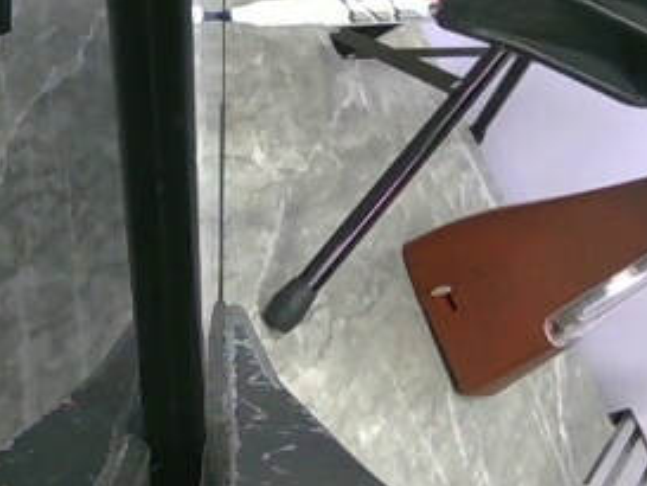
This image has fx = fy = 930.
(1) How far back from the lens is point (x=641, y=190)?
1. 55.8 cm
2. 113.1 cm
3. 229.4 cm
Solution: 1. 55.8 cm
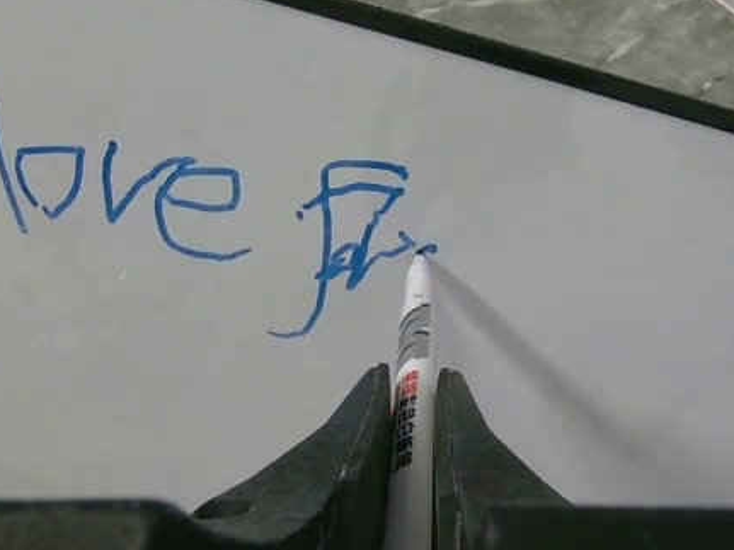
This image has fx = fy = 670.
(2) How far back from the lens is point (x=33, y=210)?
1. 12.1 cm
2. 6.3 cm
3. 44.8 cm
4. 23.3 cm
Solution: 4. 23.3 cm
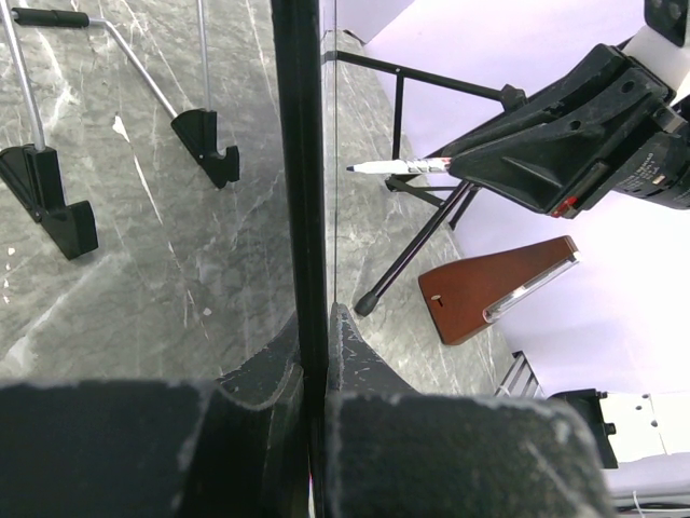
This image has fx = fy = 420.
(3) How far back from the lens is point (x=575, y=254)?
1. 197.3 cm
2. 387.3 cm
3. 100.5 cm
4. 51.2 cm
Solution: 4. 51.2 cm
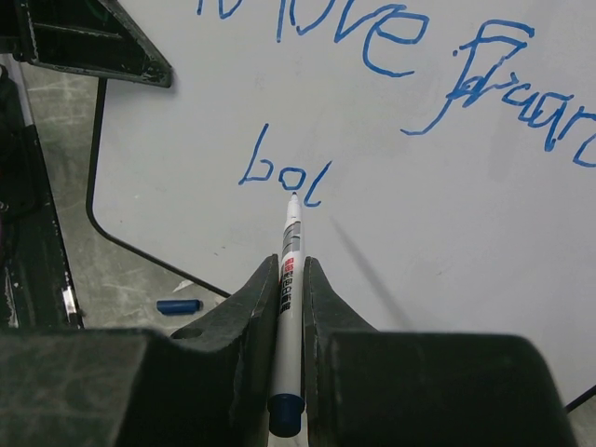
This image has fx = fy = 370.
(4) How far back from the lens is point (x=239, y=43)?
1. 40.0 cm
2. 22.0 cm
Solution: 2. 22.0 cm
